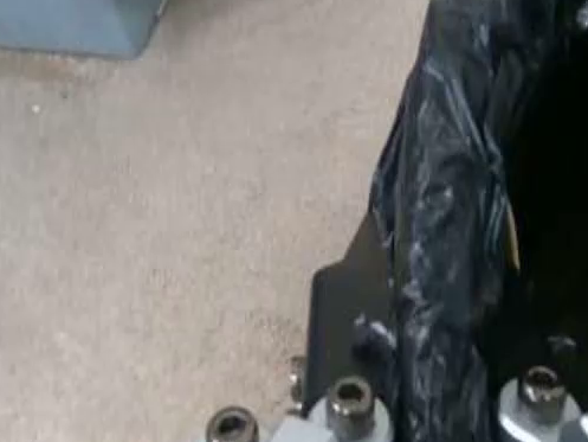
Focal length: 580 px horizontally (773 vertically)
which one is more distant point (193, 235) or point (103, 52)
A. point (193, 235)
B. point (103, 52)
B. point (103, 52)
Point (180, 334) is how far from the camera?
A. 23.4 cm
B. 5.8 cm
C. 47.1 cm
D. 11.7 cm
C. 47.1 cm
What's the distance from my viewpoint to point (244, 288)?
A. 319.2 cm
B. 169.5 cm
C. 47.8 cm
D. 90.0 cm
C. 47.8 cm
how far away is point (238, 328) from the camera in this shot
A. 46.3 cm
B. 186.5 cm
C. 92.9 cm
A. 46.3 cm
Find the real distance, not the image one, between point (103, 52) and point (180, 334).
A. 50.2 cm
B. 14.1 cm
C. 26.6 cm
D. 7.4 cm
C. 26.6 cm
